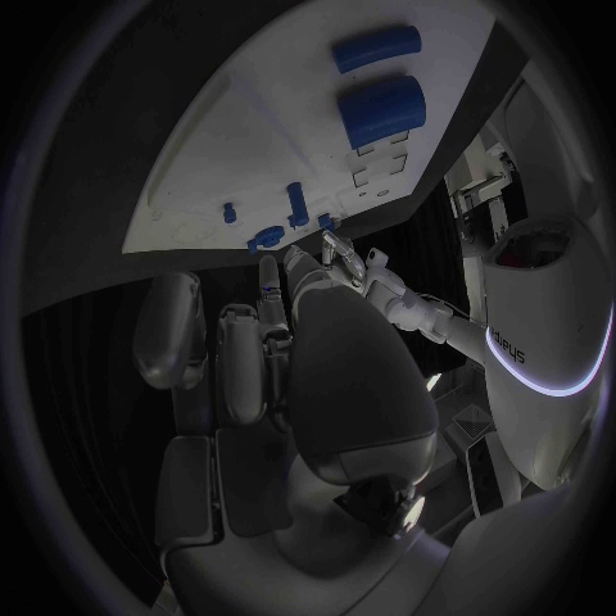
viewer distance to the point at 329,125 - 11.8 cm
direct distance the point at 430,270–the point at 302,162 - 144.7 cm
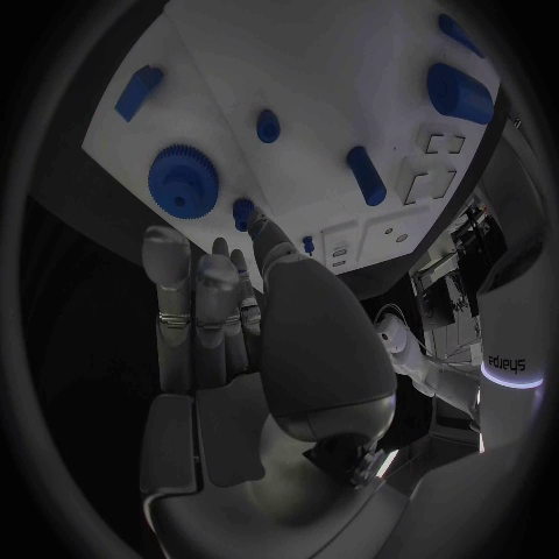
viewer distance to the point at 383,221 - 18.6 cm
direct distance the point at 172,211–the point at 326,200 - 15.5 cm
